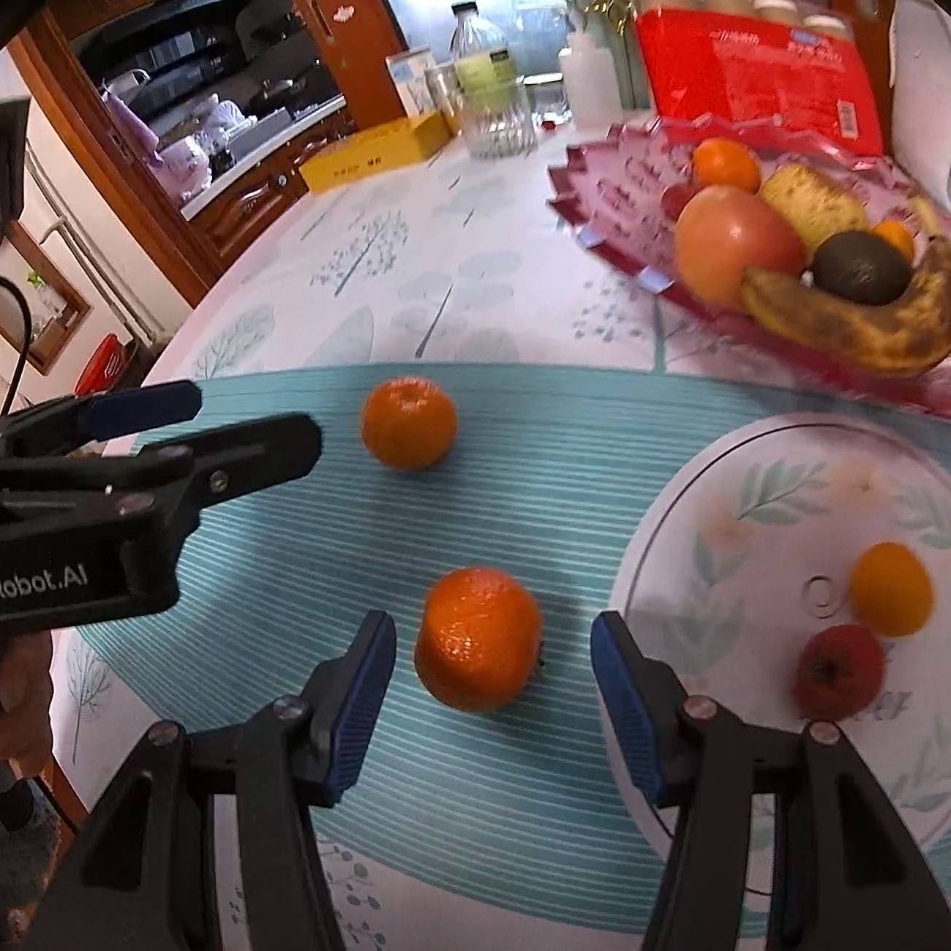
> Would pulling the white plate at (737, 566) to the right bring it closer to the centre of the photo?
no
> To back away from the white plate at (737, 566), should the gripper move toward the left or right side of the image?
left
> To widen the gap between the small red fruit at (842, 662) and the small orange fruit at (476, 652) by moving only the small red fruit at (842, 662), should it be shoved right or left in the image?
right
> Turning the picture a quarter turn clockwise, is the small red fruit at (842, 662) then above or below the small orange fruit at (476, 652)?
below
